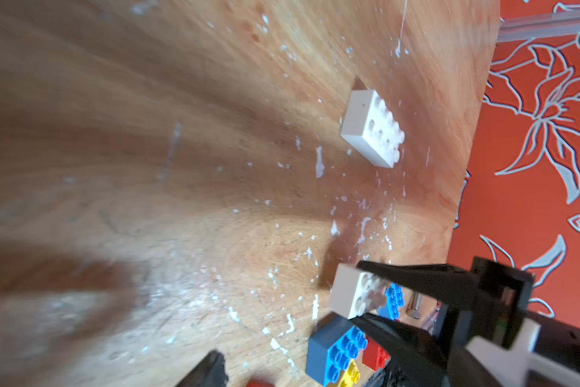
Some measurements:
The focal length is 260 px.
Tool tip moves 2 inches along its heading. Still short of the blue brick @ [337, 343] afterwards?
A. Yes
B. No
A. Yes
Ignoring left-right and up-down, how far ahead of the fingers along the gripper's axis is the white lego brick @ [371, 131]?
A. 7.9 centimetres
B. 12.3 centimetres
B. 12.3 centimetres
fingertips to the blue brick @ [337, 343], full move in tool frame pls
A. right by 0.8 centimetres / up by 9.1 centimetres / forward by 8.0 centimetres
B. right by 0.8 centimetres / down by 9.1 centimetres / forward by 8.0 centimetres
B. right by 0.8 centimetres / down by 9.1 centimetres / forward by 8.0 centimetres
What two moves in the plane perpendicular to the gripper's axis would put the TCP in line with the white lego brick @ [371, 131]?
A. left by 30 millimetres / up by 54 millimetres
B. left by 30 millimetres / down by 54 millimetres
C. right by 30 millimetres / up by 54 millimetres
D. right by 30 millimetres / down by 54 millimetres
C. right by 30 millimetres / up by 54 millimetres
